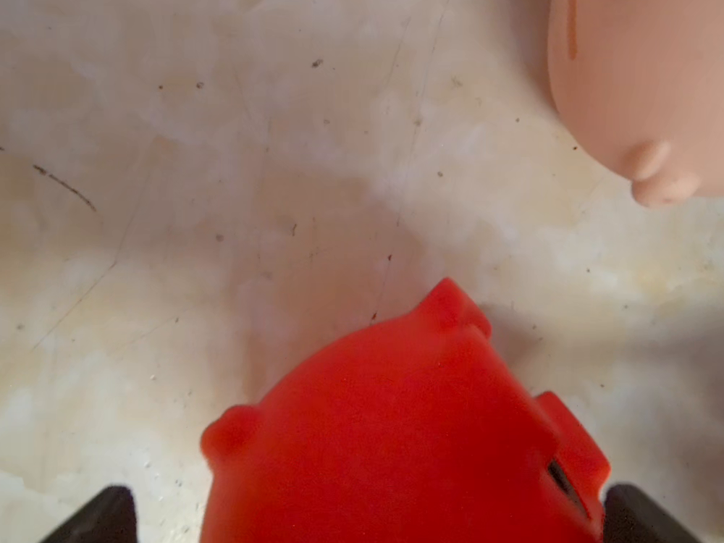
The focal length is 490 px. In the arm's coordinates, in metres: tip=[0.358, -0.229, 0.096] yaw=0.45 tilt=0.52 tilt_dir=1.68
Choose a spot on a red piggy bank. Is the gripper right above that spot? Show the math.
Red piggy bank: at (423, 535)
Going straight down, the gripper lands at: (365, 513)
Offset right in the image ~ 0.008 m
Offset up in the image ~ 0.004 m
Image right, in the arm's axes = (cos(yaw), sin(yaw)) = (cos(0.45), sin(0.45)) = (0.900, 0.435)
Image up, in the arm's axes = (-sin(yaw), cos(yaw)) = (-0.435, 0.900)
Move = offset right * image right + offset up * image up = 0.008 * (0.900, 0.435) + 0.004 * (-0.435, 0.900) = (0.005, 0.007) m
Target = tip + move = (0.358, -0.229) + (0.005, 0.007) = (0.363, -0.222) m
Distance to move = sqrt(0.005**2 + 0.007**2) = 0.009 m
Lined up (within 0.02 m)? 0.009 < 0.02, so yes
